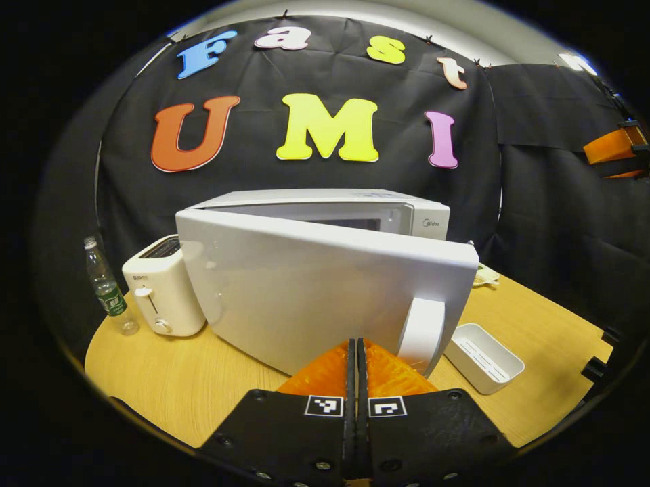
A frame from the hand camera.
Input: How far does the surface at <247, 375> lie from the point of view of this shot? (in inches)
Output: 9.8
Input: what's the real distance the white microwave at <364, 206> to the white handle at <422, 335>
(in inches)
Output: 8.9
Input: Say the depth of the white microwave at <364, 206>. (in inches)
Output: 11.7
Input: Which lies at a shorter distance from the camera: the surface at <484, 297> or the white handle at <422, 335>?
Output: white handle at <422, 335>
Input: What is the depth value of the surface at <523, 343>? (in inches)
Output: 9.0
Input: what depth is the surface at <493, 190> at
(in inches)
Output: 31.2
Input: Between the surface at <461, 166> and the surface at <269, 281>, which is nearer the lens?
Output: surface at <269, 281>
